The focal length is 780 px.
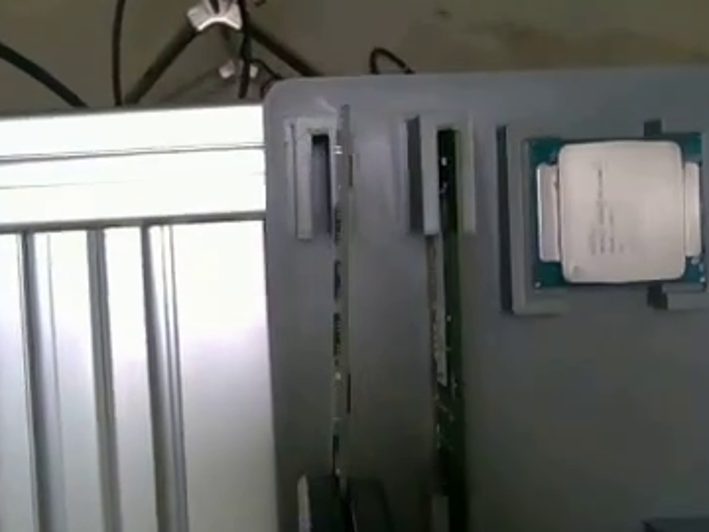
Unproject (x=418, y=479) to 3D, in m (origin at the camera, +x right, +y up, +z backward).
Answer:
(0.020, -0.067, -0.252)

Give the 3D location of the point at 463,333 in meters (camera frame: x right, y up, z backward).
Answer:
(0.034, -0.021, -0.251)

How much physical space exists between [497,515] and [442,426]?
0.115ft

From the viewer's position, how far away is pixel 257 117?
246 mm

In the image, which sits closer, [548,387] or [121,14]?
[548,387]

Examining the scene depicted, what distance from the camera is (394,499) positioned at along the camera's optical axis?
0.252m

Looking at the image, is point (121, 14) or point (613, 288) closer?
point (613, 288)

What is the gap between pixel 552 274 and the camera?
0.243 meters

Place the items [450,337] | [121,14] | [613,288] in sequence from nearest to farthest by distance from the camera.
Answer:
[450,337] < [613,288] < [121,14]

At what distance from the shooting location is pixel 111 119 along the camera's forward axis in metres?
0.243

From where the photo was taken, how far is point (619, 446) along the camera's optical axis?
25.9 cm

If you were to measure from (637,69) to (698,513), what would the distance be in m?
0.143

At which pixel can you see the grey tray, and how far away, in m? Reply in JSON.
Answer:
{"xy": [578, 400], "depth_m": 0.256}

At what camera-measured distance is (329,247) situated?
9.61 inches

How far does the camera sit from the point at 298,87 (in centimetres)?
23.9

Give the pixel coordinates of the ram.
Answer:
(335,300)

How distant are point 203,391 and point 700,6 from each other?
1120 millimetres

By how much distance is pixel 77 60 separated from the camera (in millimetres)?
1052

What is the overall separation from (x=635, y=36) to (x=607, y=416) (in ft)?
3.297
